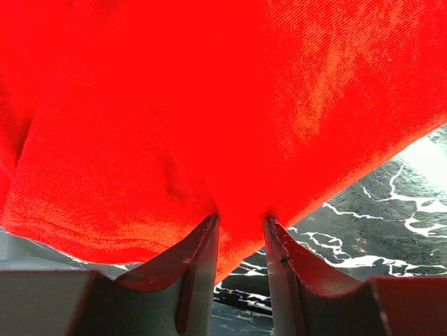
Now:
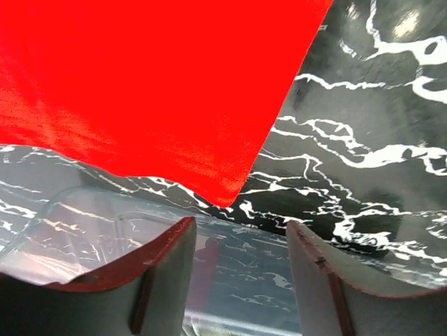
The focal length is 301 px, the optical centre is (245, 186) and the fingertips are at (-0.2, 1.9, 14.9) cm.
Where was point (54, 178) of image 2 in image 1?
out of view
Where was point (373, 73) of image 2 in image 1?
[379, 210]
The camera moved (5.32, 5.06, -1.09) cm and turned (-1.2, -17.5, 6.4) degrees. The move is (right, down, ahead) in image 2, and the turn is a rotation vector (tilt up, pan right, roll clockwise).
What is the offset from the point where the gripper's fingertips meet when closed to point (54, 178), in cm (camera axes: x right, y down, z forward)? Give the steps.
In image 1: out of view, so can't triangulate
Depth ≈ 23.4 cm
Right of the camera ≈ -15.0 cm
Down from the camera ≈ -0.6 cm
From the fingertips = (right, down, depth) - fingertips = (-15.0, -0.6, 23.4) - (-0.2, 1.9, 14.9) = (-14.8, -2.5, 8.5) cm
Is that point where the fingertips would close? no
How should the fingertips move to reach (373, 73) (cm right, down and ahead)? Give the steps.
In image 1: (379, 210)
Lens distortion: small
With the camera's turn undone = (379, 210) rotated by (1.2, 17.5, -6.4) degrees = (513, 184)
Disparity in x = 513 - 373 = 140 px
Pixels from centre = 513 - 245 = 268 px
Depth = (focal length * move right - pixels from centre * move ahead) / disparity = (301 * 5.32 - 268 * (-1.09)) / 140 = (1601.32 - (-292.12)) / 140 = 1893.44 / 140 = 13.5 cm
Right of the camera = (x - centre x) * depth / focal length = (373 - 245) * 13.5 / 301 = 5.7 cm
Down from the camera = (y - centre y) * depth / focal length = (73 - 186) * 13.5 / 301 = -5.1 cm
From the fingertips = (right, down, depth) - fingertips = (5.7, -5.1, 13.5) - (-0.2, 1.9, 14.9) = (5.9, -7.0, -1.4) cm
Is that point where the fingertips would close? no
